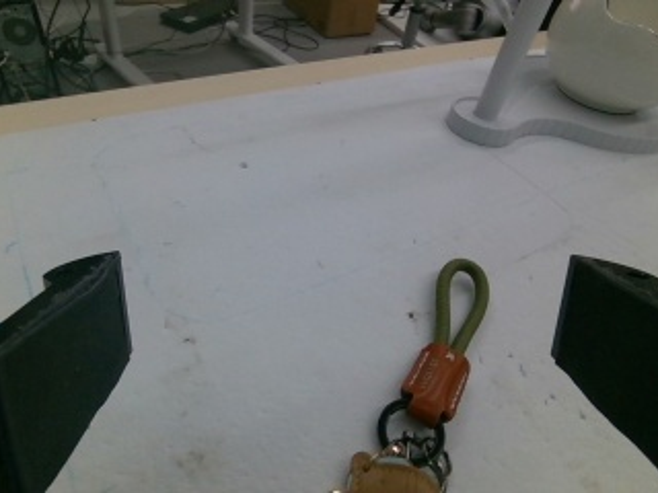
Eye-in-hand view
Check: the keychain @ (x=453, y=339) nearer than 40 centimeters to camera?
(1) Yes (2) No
(1)
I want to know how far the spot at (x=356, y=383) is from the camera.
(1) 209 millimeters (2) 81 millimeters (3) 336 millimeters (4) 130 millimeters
(1)
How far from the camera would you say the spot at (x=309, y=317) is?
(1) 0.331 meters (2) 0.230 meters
(2)
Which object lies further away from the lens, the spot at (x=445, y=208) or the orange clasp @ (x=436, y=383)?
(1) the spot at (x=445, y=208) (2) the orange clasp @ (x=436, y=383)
(1)
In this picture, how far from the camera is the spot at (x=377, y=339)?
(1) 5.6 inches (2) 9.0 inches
(2)
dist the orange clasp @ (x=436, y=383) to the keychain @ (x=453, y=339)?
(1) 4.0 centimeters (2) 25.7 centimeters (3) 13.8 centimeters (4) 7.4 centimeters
(1)
